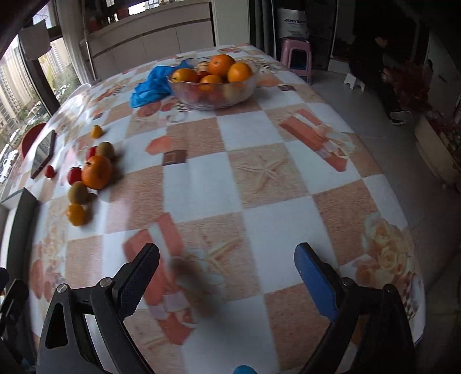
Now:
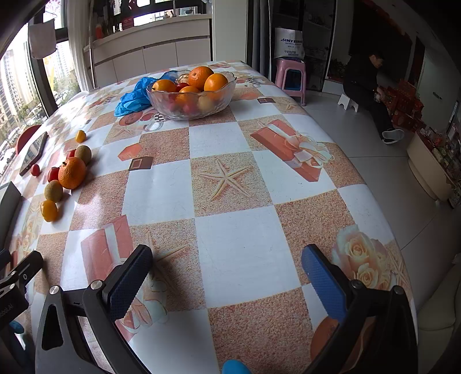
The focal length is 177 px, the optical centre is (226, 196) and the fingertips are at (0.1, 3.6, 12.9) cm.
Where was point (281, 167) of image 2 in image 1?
[313, 158]
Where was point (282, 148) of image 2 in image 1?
[311, 138]
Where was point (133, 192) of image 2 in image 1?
[172, 188]
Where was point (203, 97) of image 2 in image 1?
[229, 87]
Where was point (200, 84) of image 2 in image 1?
[222, 72]
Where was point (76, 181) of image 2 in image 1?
[104, 180]
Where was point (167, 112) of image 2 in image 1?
[192, 102]
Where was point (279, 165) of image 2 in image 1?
[311, 156]
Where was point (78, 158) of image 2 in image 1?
[102, 156]
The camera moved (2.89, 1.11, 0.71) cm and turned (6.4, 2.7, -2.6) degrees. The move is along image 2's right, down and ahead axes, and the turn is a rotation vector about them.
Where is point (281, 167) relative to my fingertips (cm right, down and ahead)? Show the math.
Same point in image 1: (313, 158)
Lens distortion: too large to triangulate
Depth ≈ 16.1 cm
Right of the camera ≈ 5.3 cm
Down from the camera ≈ -2.7 cm
From the fingertips = (right, down, depth) - fingertips = (5.3, -2.7, 16.1) - (0.1, 3.6, 12.9) = (5.2, -6.3, 3.2) cm
Between the fingers? no
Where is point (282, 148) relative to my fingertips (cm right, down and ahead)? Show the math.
Same point in image 1: (311, 138)
Lens distortion: too large to triangulate
Depth ≈ 17.9 cm
Right of the camera ≈ 6.1 cm
Down from the camera ≈ -5.2 cm
From the fingertips = (right, down, depth) - fingertips = (6.1, -5.2, 17.9) - (0.1, 3.6, 12.9) = (6.0, -8.8, 5.0) cm
Between the fingers? no
